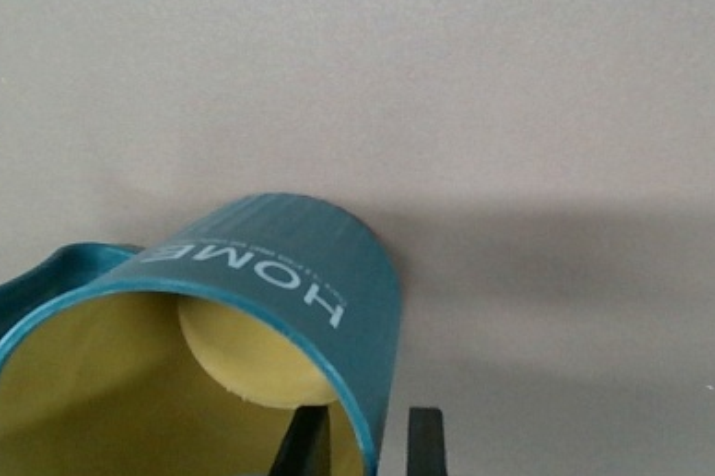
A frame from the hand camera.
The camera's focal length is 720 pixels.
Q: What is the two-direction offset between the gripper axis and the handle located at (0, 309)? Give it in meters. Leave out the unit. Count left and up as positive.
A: (0.094, 0.028)
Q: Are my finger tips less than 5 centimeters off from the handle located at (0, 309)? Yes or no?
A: No
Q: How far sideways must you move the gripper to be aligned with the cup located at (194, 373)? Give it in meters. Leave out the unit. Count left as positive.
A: 0.057
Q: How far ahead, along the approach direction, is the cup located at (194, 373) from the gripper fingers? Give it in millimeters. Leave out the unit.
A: 53
